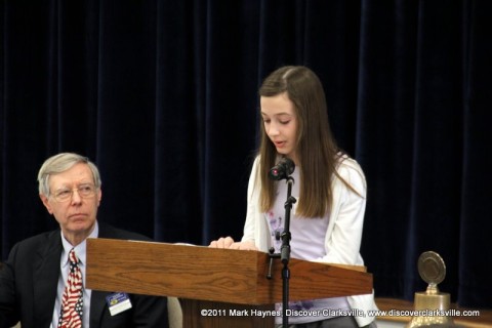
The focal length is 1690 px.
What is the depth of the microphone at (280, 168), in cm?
489.1
